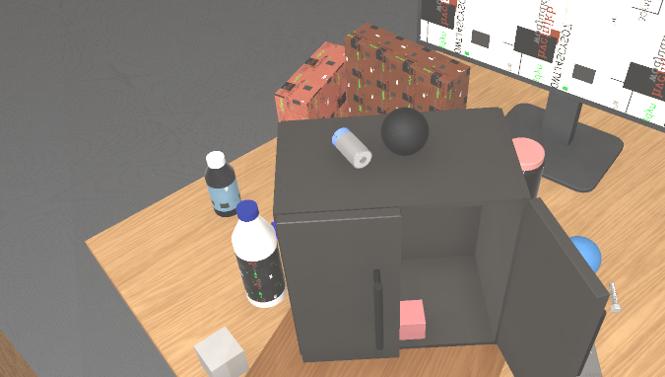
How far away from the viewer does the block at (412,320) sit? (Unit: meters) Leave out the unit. 0.91
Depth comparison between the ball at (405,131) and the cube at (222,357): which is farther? cube
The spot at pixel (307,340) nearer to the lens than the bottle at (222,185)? Yes
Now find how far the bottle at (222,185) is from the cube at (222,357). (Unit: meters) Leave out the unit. 0.31
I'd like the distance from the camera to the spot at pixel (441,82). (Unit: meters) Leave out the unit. 0.90
